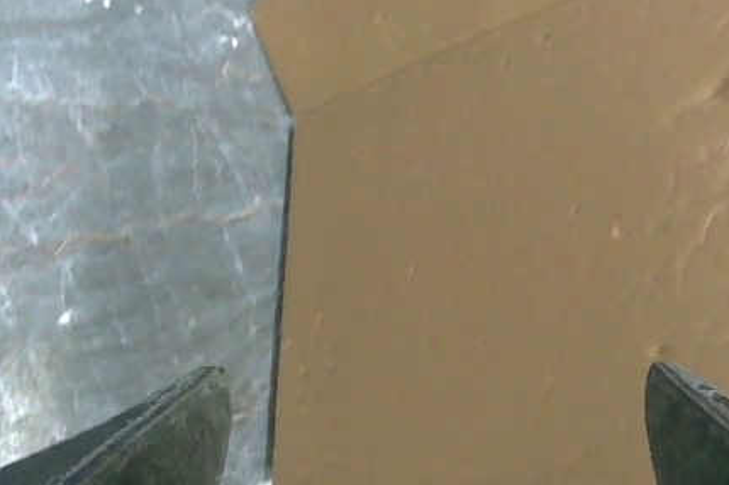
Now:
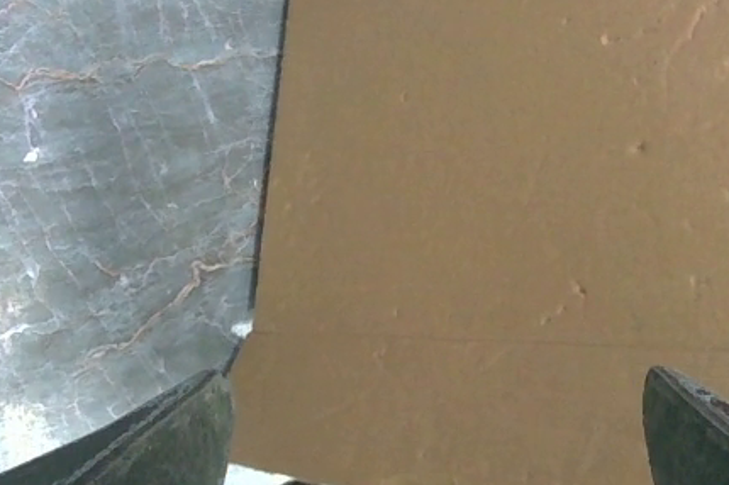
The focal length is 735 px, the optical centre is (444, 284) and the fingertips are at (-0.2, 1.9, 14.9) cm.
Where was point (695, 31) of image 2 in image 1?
[709, 234]
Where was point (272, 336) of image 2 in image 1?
out of view
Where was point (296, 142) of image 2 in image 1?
[307, 304]
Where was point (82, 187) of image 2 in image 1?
[112, 345]
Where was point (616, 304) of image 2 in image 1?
out of view
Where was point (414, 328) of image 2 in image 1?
out of view
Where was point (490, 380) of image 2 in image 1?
out of view
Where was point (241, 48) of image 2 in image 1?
[270, 199]
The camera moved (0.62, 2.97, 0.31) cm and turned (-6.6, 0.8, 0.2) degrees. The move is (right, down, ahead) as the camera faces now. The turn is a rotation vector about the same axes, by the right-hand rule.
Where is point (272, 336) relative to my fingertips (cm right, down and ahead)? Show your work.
Same point in image 1: out of view, so can't triangulate
Depth by eye ≈ 31.9 cm
Right of the camera = (x − centre x) × depth ÷ focal length = (272 − 444) × 31.9 ÷ 735 = -7.5 cm
Down from the camera = (y − centre y) × depth ÷ focal length = (336 − 284) × 31.9 ÷ 735 = 2.3 cm
Offset = (right, down, depth) − fingertips = (-7.5, 2.3, 31.9) − (-0.2, 1.9, 14.9) = (-7.3, 0.4, 17.0) cm
Between the fingers? no
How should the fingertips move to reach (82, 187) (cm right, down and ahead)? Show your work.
Same point in image 1: (112, 345)
Lens distortion: small
Without the rotation = (112, 345) rotated by (6.6, -0.8, -0.2) degrees = (101, 261)
Parallax in y = 261 − 187 = 74 px
Pixels from centre = 261 − 284 = -23 px
Depth = (focal length × move down − pixels from centre × move ahead) ÷ parallax = (735 × 2.97 − (-23) × 0.31) ÷ 74 = (2182.95 − (-7.13)) ÷ 74 = 2190.08 ÷ 74 = 29.6 cm
Right of the camera = (x − centre x) × depth ÷ focal length = (82 − 444) × 29.6 ÷ 735 = -14.6 cm
Down from the camera = (y − centre y) × depth ÷ focal length = (187 − 284) × 29.6 ÷ 735 = -3.9 cm
Offset = (right, down, depth) − fingertips = (-14.6, -3.9, 29.6) − (-0.2, 1.9, 14.9) = (-14.4, -5.8, 14.7) cm
Between the fingers? no
